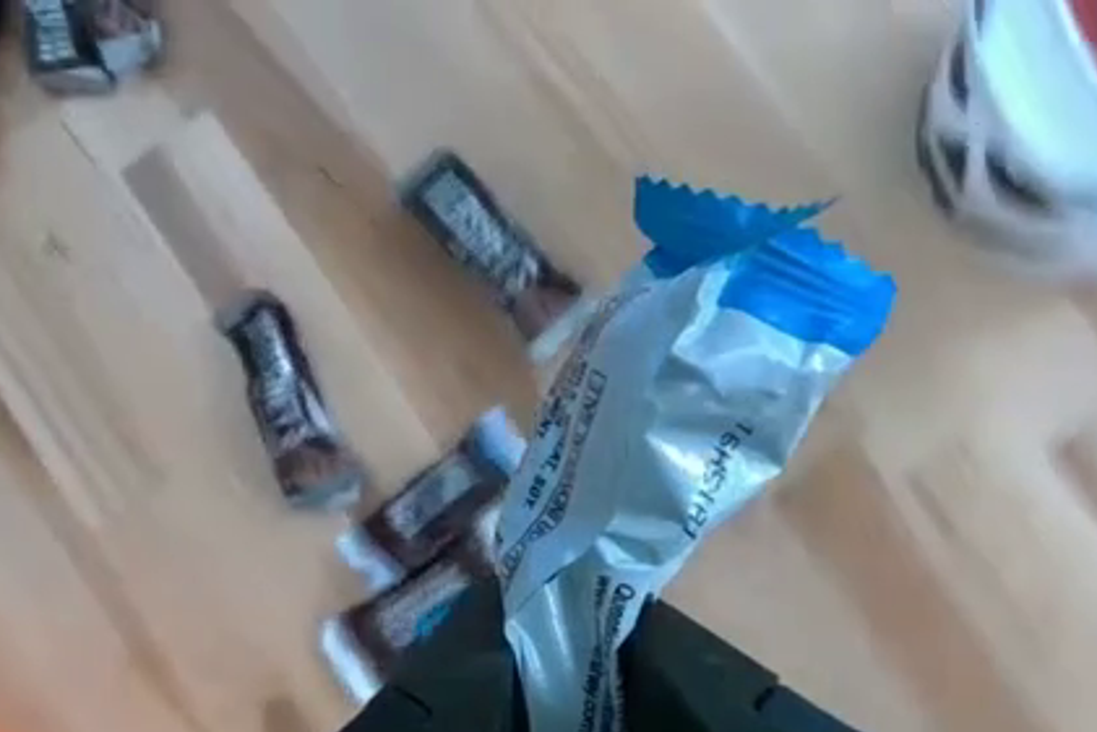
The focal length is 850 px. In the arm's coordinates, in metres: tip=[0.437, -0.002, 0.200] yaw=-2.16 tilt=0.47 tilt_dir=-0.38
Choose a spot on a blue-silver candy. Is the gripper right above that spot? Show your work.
Blue-silver candy: at (686, 446)
Where the gripper would land: (575, 576)
Error right in the image ≈ 0.012 m
Error up in the image ≈ 0.019 m
Image right, in the arm's axes = (cos(yaw), sin(yaw)) = (cos(-2.16), sin(-2.16)) = (-0.556, -0.831)
Image up, in the arm's axes = (-sin(yaw), cos(yaw)) = (0.831, -0.556)
Move = error right × image right + error up × image up = 0.012 × (-0.556, -0.831) + 0.019 × (0.831, -0.556) = (0.009, -0.021) m
Goal = tip + move = (0.437, -0.002) + (0.009, -0.021) = (0.446, -0.023) m
Distance to move = √(0.009² + (-0.021)²) = 0.023 m
Lined up (within 0.02 m)? 0.023 ≥ 0.02, so no
